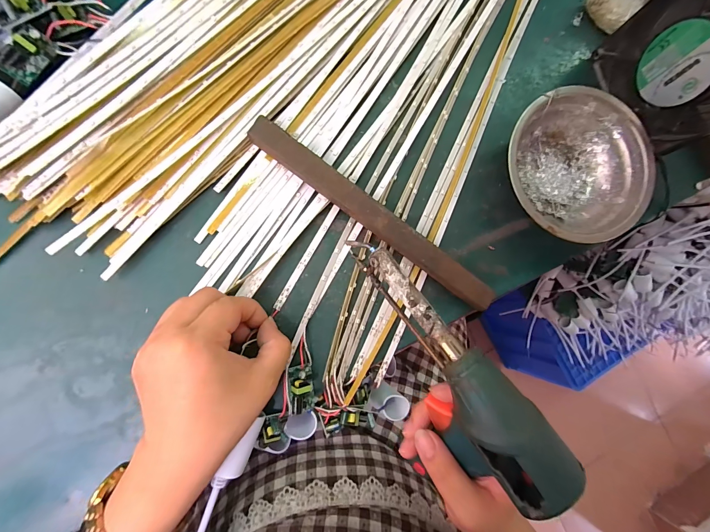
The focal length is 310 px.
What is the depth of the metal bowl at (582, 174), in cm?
27.7
